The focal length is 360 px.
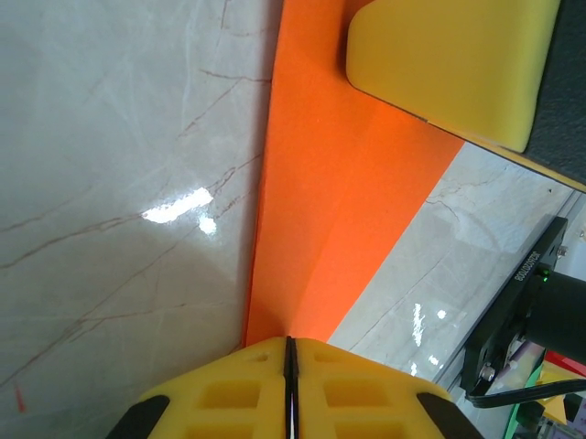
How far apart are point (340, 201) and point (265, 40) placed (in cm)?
4.4

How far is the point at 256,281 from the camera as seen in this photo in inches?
3.26

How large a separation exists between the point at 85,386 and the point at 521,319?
0.313 m

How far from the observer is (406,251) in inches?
5.35

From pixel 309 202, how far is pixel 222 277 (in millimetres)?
27

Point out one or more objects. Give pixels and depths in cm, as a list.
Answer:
- paper (339, 184): 9.2 cm

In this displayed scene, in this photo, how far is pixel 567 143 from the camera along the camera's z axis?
0.058 metres

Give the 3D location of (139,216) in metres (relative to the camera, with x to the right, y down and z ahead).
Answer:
(-0.025, -0.001, 0.060)

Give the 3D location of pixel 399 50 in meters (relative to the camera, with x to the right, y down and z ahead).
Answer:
(0.021, -0.033, 0.068)

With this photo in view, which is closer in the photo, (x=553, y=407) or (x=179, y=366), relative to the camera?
(x=179, y=366)

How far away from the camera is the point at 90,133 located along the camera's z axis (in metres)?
0.051

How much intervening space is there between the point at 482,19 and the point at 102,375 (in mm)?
89

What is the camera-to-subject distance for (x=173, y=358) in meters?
0.074

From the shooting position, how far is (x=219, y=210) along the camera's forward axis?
0.233 feet

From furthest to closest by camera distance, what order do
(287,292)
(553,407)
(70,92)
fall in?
(553,407), (287,292), (70,92)

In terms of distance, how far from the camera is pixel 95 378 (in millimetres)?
63

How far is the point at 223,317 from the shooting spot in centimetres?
8.0

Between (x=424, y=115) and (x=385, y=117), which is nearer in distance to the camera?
(x=424, y=115)
